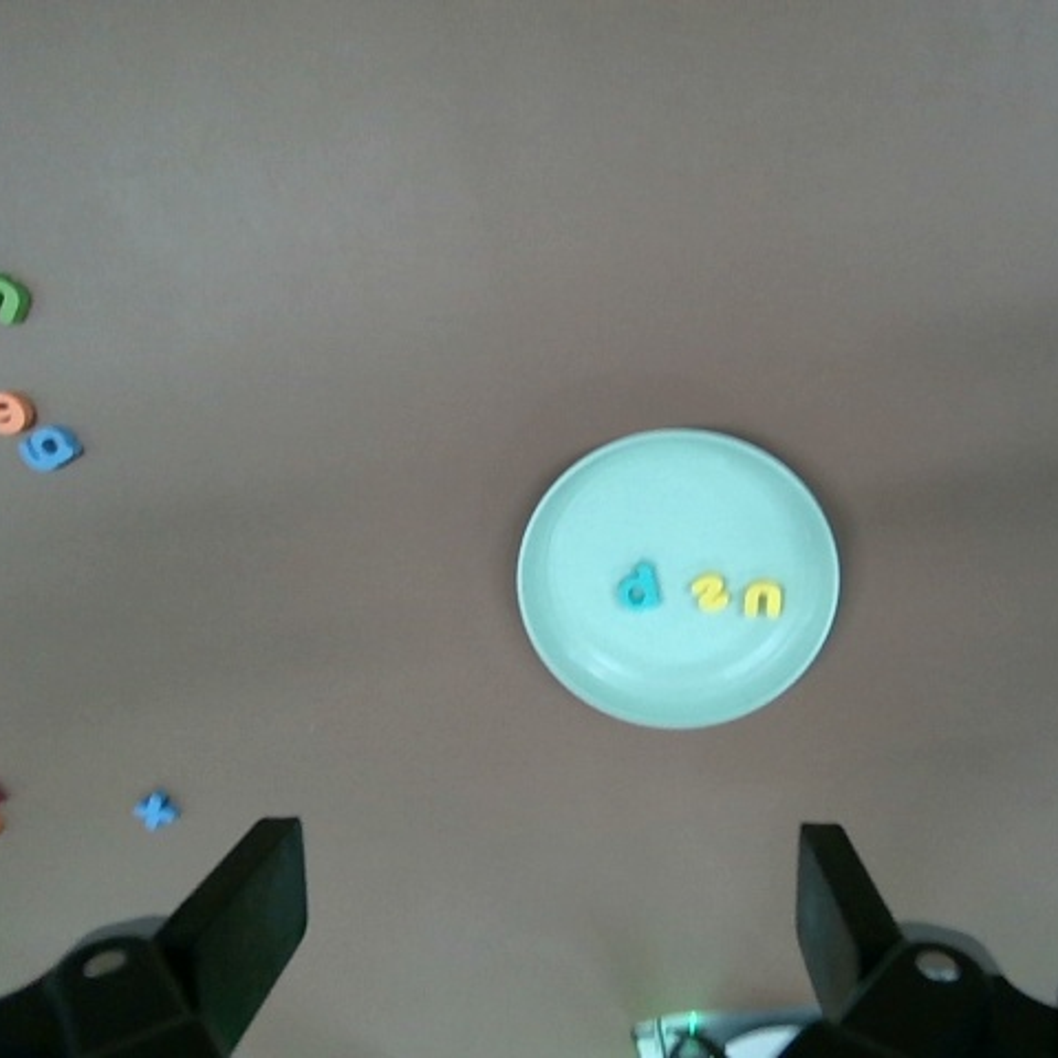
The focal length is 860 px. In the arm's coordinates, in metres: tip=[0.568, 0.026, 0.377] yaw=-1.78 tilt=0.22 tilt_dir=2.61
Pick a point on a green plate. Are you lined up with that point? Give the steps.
Green plate: at (677, 497)
Spot straight below the gripper: (632, 441)
Offset right in the picture ~ 0.027 m
Offset up in the picture ~ -0.041 m
Picture right, in the arm's axes = (cos(yaw), sin(yaw)) = (cos(-1.78), sin(-1.78)) = (-0.208, -0.978)
Picture up, in the arm's axes = (-sin(yaw), cos(yaw)) = (0.978, -0.208)
Move = offset right * picture right + offset up * picture up = 0.027 * (-0.208, -0.978) + (-0.041) * (0.978, -0.208) = (-0.046, -0.018) m
Goal = tip + move = (0.568, 0.026) + (-0.046, -0.018) = (0.522, 0.008) m
Length of the move = sqrt((-0.046)**2 + (-0.018)**2) = 0.049 m
Lined up (within 0.02 m)? 0.049 >= 0.02, so no
